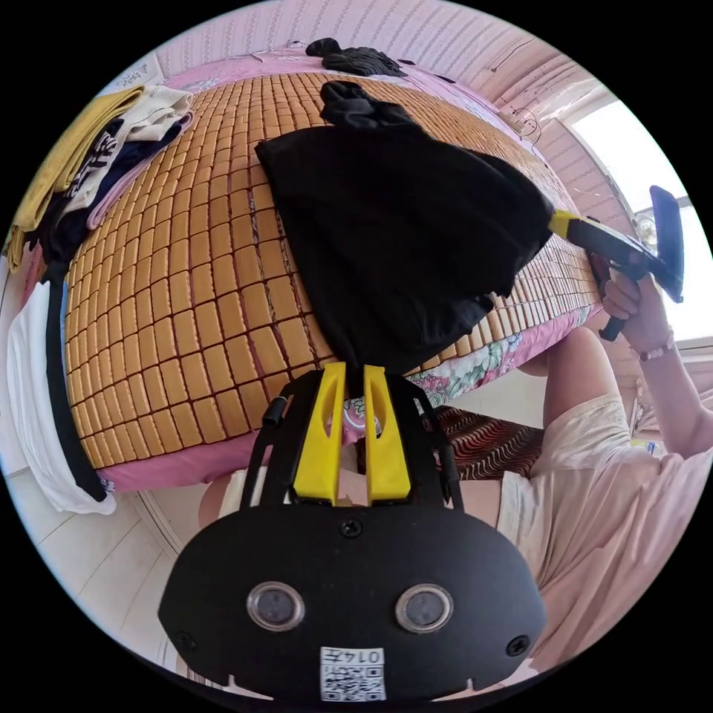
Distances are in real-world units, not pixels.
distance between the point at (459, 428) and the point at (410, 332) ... 57.4 cm
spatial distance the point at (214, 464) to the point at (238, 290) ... 20.7 cm
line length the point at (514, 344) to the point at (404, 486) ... 39.1 cm
